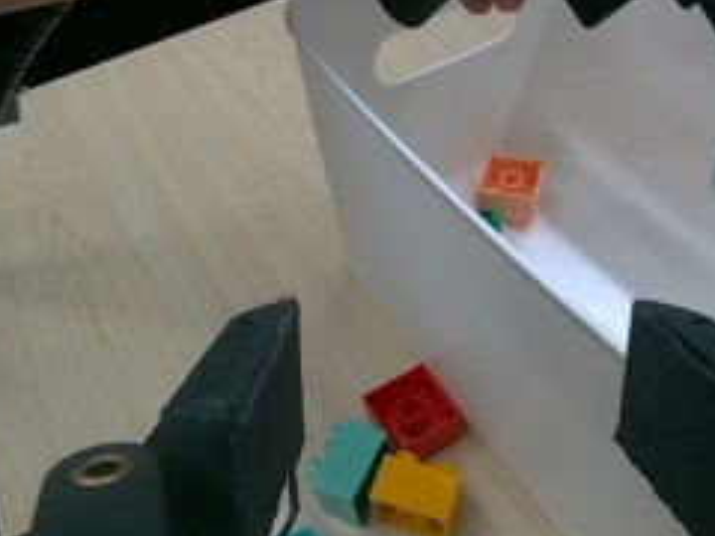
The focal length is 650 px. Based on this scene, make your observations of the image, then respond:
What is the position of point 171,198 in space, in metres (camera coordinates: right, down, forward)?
(-0.114, -0.043, 0.412)

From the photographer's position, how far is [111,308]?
1.179 ft

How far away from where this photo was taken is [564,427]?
0.184 meters

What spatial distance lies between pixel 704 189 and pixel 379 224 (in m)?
0.182

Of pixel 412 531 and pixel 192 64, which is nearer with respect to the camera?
pixel 412 531

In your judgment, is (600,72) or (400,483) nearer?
(400,483)

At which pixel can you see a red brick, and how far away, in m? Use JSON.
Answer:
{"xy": [415, 409], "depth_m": 0.281}

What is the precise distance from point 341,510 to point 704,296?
204 millimetres

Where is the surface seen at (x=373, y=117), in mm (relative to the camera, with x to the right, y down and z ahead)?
(5, -45, 197)

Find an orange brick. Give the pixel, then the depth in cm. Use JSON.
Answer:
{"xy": [510, 186], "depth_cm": 34.3}

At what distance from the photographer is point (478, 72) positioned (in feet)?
1.089

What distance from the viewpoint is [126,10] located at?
2.736 ft

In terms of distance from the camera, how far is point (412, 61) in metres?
0.479

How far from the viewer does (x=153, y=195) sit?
41.5 centimetres

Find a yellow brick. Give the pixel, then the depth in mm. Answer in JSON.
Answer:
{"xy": [418, 492], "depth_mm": 239}

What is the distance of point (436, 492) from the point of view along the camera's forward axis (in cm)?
23.8

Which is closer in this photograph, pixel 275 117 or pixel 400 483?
pixel 400 483

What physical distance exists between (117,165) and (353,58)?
0.713 ft

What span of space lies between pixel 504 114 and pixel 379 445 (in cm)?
20.2

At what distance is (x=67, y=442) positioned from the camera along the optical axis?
1.014 feet
